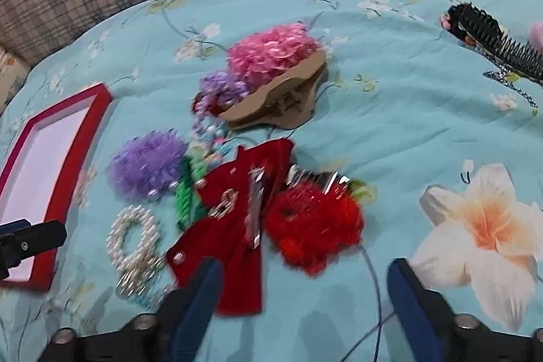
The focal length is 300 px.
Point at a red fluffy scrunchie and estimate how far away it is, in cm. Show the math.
Pixel: (311, 226)
Edge pixels: (278, 249), (349, 194)
Size in the image = sqrt((349 - 278)^2 + (249 - 194)^2) = 90 px
True size: about 5.1 cm
Depth = focal length * true size / size in the image = 300 * 5.1 / 90 = 17.0 cm
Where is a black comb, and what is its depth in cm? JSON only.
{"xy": [523, 60], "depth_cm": 22.2}
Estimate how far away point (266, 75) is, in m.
0.266
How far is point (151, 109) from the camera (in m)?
0.330
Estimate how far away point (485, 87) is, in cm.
21.8
